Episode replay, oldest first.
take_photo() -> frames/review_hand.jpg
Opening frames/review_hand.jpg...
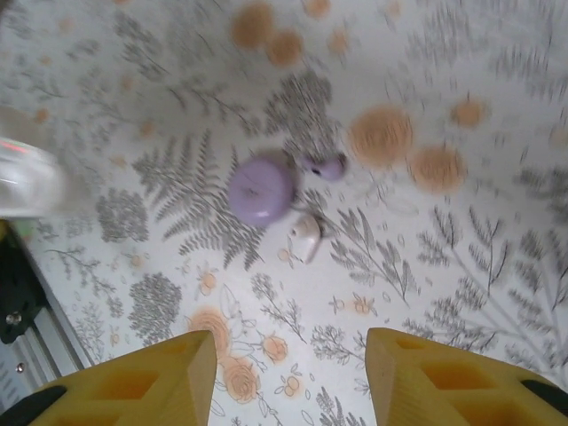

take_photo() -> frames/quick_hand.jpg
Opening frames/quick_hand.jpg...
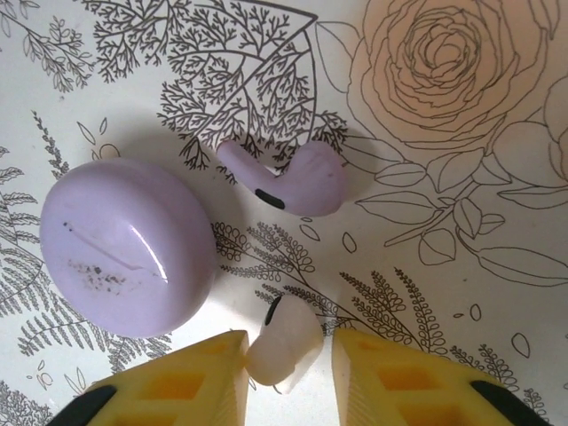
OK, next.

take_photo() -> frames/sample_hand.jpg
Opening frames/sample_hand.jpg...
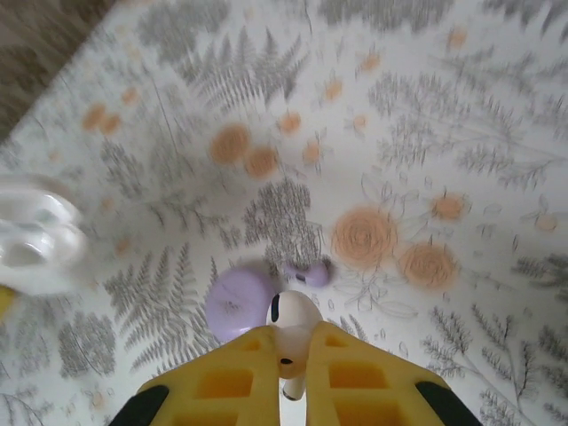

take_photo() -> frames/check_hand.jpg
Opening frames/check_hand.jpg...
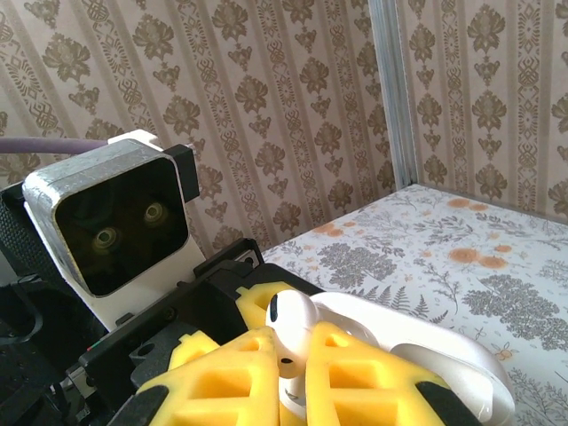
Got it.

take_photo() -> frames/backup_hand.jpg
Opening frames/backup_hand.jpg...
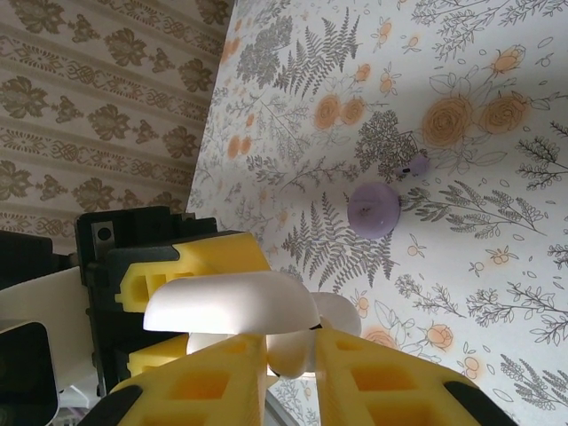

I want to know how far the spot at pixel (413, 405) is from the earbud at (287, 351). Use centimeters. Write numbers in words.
Four centimetres.

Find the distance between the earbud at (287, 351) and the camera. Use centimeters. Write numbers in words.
Nine centimetres.

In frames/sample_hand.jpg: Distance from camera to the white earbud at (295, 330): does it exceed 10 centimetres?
No.

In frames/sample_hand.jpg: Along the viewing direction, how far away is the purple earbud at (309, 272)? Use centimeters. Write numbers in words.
Twenty-one centimetres.

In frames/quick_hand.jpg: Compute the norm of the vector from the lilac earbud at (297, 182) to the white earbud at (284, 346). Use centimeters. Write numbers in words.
Four centimetres.

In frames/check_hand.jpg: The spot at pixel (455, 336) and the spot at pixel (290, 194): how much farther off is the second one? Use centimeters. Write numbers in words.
Sixty-nine centimetres.

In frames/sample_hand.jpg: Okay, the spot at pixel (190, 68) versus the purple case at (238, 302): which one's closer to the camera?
The purple case at (238, 302).

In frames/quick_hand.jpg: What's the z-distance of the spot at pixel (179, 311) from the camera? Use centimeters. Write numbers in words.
Nine centimetres.

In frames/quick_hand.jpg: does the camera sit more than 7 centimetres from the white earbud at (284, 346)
Yes.

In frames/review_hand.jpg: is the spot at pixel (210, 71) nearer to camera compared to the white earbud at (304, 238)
No.

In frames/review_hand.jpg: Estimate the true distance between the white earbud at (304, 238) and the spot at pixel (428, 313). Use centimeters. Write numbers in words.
Nine centimetres.

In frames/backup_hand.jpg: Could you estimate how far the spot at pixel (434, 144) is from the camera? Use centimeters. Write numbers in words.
Twenty-seven centimetres.

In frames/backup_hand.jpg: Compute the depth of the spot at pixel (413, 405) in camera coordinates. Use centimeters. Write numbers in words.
Six centimetres.

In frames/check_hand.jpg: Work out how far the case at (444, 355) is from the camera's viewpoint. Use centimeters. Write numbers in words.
Eight centimetres.

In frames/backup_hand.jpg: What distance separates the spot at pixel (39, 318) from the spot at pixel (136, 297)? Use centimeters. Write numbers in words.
Five centimetres.

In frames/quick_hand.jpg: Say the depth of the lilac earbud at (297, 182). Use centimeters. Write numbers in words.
Seven centimetres.

